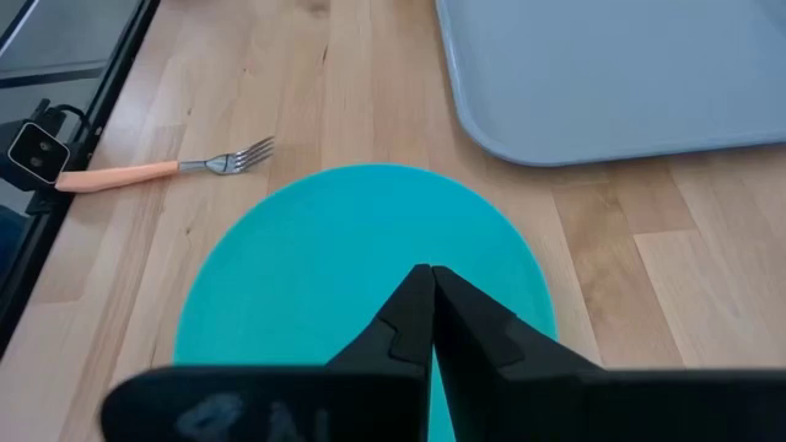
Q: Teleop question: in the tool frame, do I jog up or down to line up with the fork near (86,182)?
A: down
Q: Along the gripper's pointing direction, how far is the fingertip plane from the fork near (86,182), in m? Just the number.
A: 0.250
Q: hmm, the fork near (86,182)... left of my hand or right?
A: left
